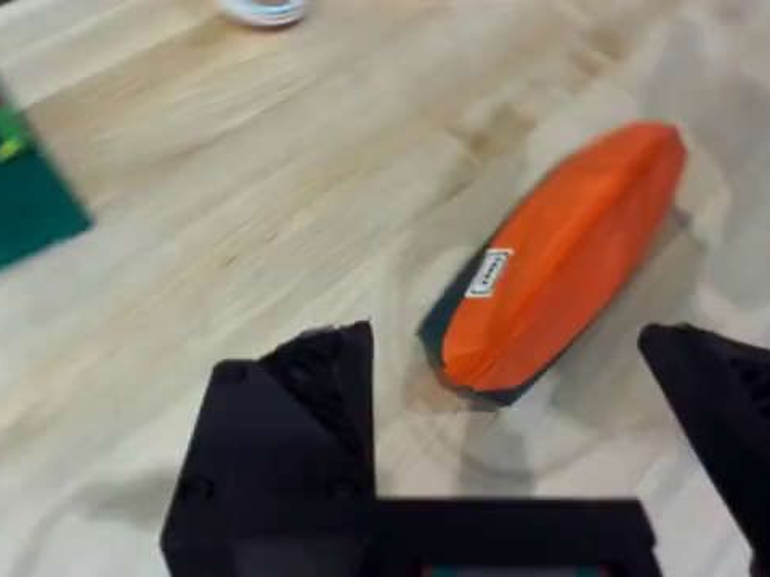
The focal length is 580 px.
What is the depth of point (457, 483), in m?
0.36
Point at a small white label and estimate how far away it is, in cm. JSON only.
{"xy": [496, 258], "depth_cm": 35.5}
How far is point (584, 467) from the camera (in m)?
0.38
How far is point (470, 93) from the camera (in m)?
0.47
